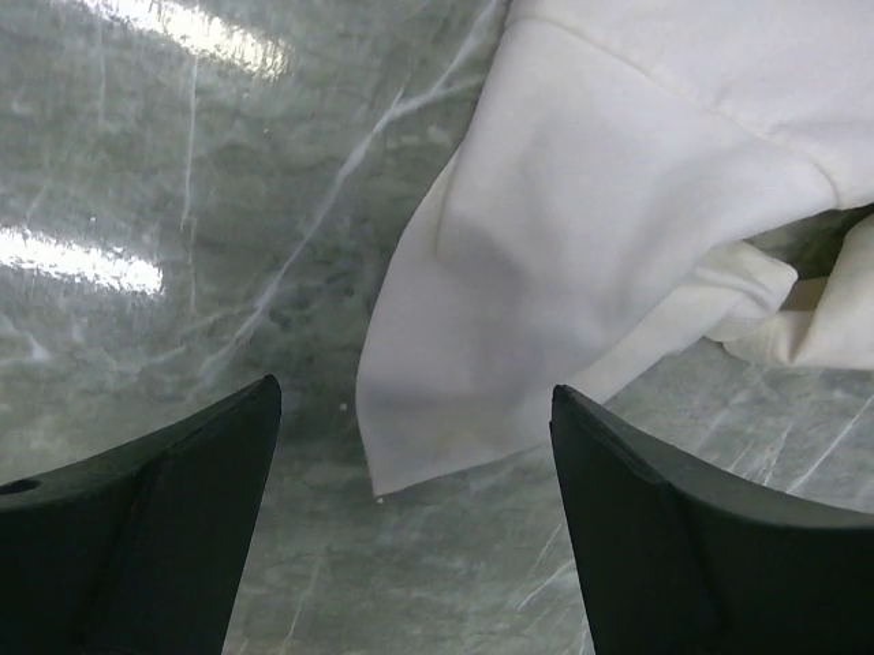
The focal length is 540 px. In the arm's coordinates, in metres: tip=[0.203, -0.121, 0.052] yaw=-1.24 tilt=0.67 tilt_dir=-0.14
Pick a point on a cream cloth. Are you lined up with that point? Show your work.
Cream cloth: pixel (647, 135)
Going straight down, the gripper lands at: (396, 371)
Error right in the image: about 0.073 m
Error up in the image: about 0.070 m
Image right, in the arm's axes = (cos(yaw), sin(yaw)) = (cos(-1.24), sin(-1.24)) = (0.325, -0.946)
Image up, in the arm's axes = (-sin(yaw), cos(yaw)) = (0.946, 0.325)
Move = error right * image right + error up * image up = 0.073 * (0.325, -0.946) + 0.070 * (0.946, 0.325) = (0.090, -0.046) m
New position = tip + move = (0.203, -0.121) + (0.090, -0.046) = (0.293, -0.167) m
Distance to move = sqrt(0.090^2 + (-0.046)^2) = 0.101 m
Lined up (within 0.02 m)? 0.101 >= 0.02, so no
